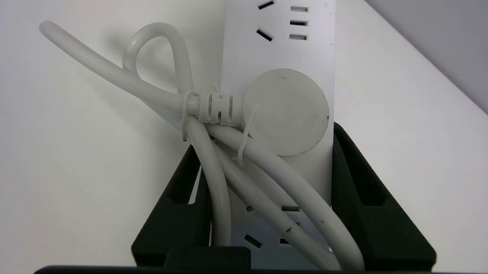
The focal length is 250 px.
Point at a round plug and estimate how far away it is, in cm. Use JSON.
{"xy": [286, 112], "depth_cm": 9.6}
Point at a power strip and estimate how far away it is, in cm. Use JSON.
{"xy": [280, 49], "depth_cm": 11.2}
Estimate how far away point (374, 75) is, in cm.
19.4
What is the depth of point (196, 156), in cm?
10.6
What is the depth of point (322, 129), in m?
0.097
